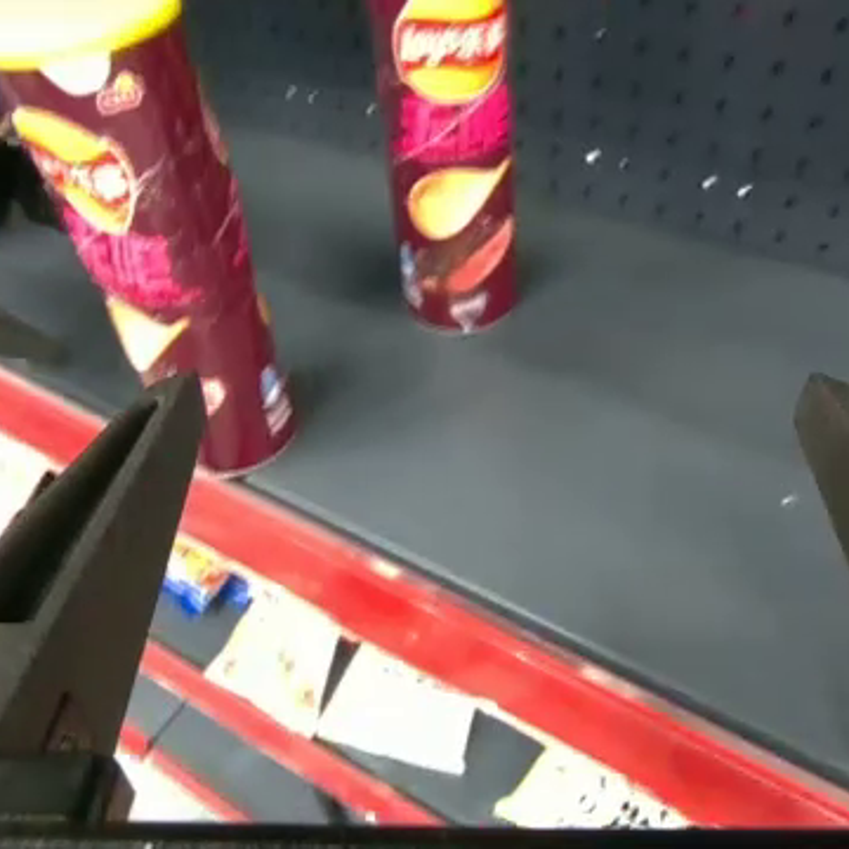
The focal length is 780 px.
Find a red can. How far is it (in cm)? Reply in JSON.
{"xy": [437, 36], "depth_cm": 31.1}
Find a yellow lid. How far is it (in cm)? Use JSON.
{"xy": [20, 34], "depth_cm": 22.4}
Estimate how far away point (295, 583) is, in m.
0.37
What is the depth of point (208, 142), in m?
0.27
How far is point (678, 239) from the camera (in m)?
0.49
